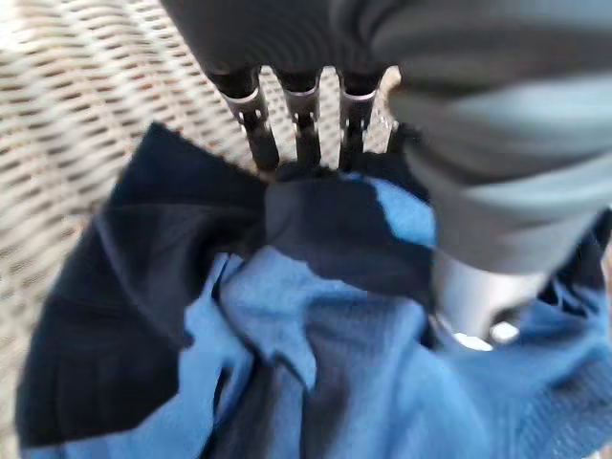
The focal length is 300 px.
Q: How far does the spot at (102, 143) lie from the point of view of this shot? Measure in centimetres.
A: 15
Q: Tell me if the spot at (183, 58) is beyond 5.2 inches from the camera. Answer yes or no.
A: yes
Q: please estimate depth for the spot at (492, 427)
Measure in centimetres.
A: 11
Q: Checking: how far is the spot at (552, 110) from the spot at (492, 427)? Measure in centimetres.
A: 11
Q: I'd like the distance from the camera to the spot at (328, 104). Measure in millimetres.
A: 249
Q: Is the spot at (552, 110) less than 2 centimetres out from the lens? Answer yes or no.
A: no
